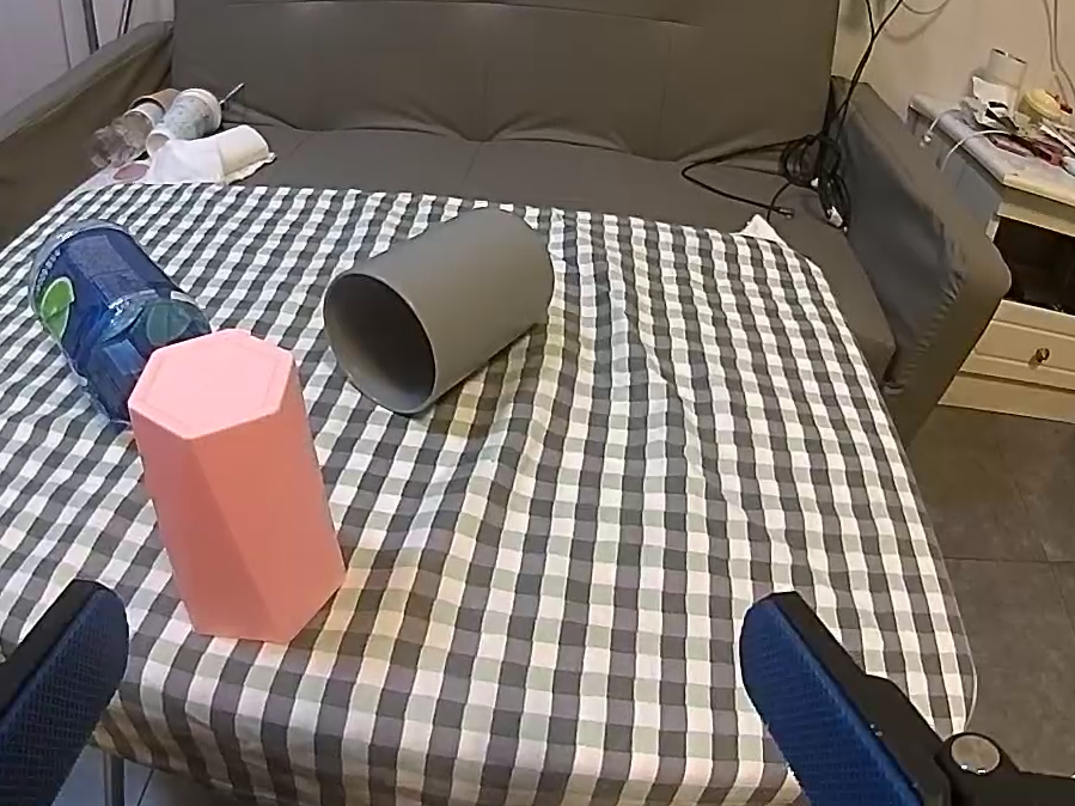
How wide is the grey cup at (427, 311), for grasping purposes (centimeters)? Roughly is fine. 7 centimeters or so.
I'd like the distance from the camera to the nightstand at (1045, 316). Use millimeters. 963 millimeters.
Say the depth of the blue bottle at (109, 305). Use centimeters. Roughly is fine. 30 centimeters or so.
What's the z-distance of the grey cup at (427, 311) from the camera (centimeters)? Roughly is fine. 31 centimeters.
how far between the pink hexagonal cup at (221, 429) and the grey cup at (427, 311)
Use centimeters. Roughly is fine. Estimated: 13 centimeters.
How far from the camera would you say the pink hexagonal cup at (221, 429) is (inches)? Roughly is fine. Estimated at 8 inches.
